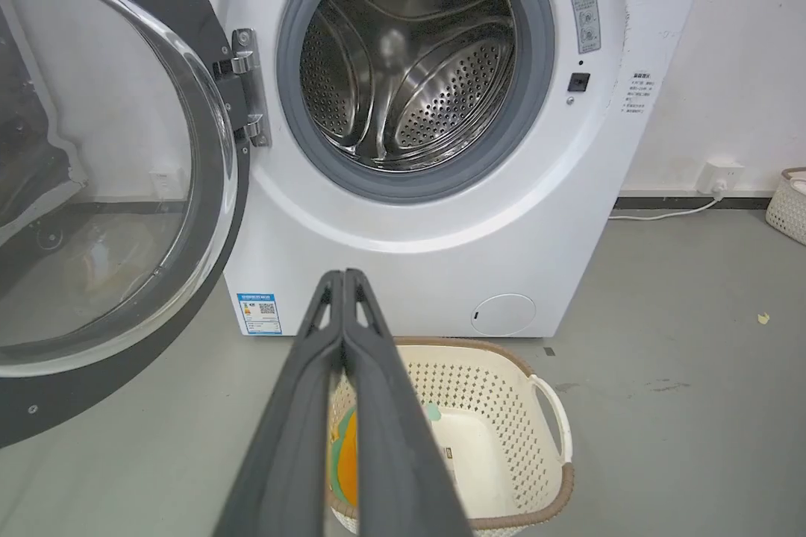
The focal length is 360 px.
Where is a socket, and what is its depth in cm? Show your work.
Location: (722, 170)
Edges: (698, 176), (738, 179)
Span in the image = √((738 - 698)² + (179 - 176)²) = 40 px
Actual span ≈ 10.6 cm
Depth = focal length · actual span / span in the image = 360 · 10.6 / 40 = 95.4 cm
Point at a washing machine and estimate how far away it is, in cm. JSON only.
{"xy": [135, 144], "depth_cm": 33.0}
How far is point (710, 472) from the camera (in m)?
0.515
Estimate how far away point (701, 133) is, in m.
0.972
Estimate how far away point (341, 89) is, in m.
0.792
